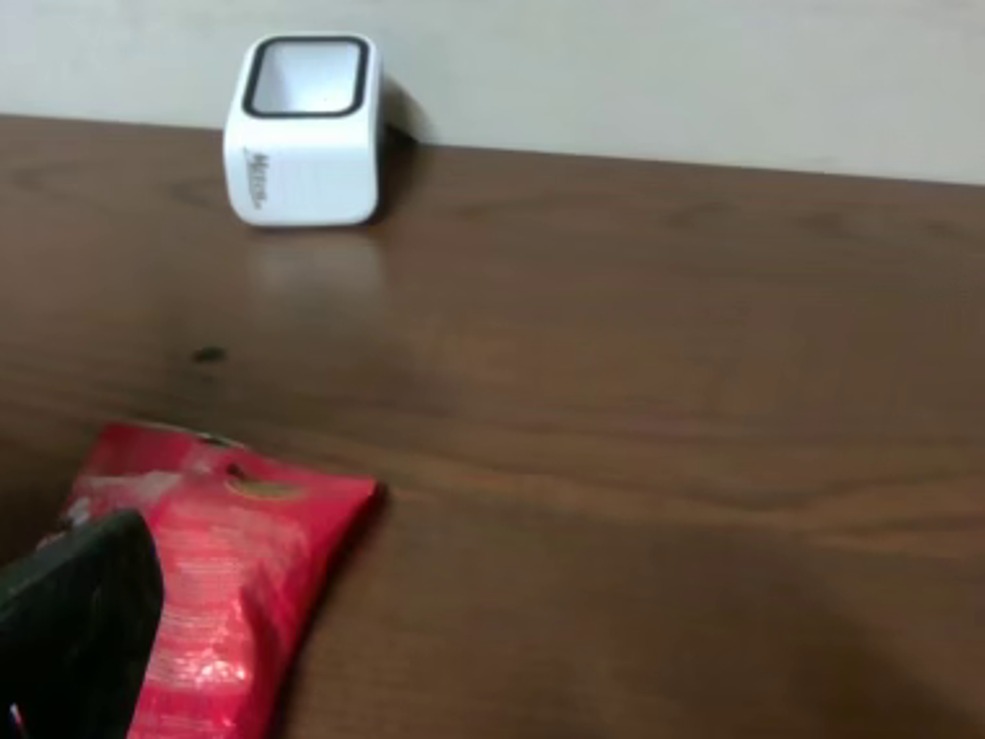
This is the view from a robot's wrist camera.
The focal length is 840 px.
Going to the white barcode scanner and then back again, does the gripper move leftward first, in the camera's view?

yes

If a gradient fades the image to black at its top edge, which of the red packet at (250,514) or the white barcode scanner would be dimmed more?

the white barcode scanner

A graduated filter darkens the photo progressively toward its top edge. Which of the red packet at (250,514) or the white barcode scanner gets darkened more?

the white barcode scanner

